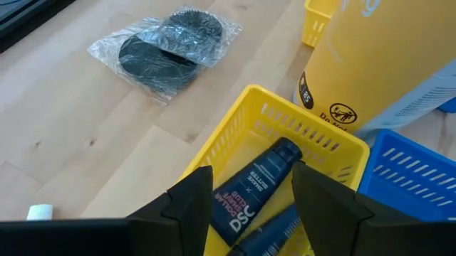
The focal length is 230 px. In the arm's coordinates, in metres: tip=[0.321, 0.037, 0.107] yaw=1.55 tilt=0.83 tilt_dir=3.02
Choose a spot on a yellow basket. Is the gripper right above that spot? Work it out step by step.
Yellow basket: pixel (335, 145)
Going straight down, the gripper lands at: (229, 206)
Offset right in the picture ≈ 0.087 m
Offset up in the picture ≈ 0.046 m
Picture right, in the arm's axes = (cos(yaw), sin(yaw)) = (cos(1.55), sin(1.55)) = (0.021, 1.000)
Picture up, in the arm's axes = (-sin(yaw), cos(yaw)) = (-1.000, 0.021)
Move = offset right · picture right + offset up · picture up = 0.087 · (0.021, 1.000) + 0.046 · (-1.000, 0.021) = (-0.044, 0.088) m
Target = tip + move = (0.321, 0.037) + (-0.044, 0.088) = (0.277, 0.125) m
Length of the move = √((-0.044)² + 0.088²) = 0.098 m
Lined up (within 0.02 m)? 0.098 ≥ 0.02, so no
